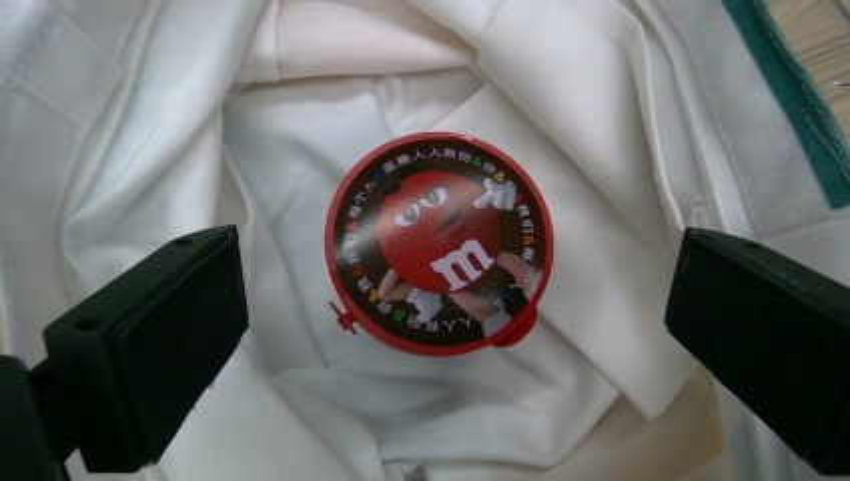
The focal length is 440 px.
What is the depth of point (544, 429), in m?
0.167
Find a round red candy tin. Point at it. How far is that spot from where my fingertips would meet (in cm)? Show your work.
Where the fingertips would meet: pixel (462, 269), depth: about 11.4 cm
Round red candy tin: pixel (438, 229), depth: about 11.9 cm
Forward = object depth - fingertip depth = 11.9 - 11.4 = 0.5 cm
Right of the fingertips: about -0.6 cm
Down from the fingertips: about -1.1 cm
Distance = sqrt(forward^2 + right^2 + down^2) = sqrt(0.5^2 + (-0.6)^2 + (-1.1)^2) = 1.3 cm
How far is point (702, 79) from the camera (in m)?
0.148
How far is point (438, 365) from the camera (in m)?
0.184
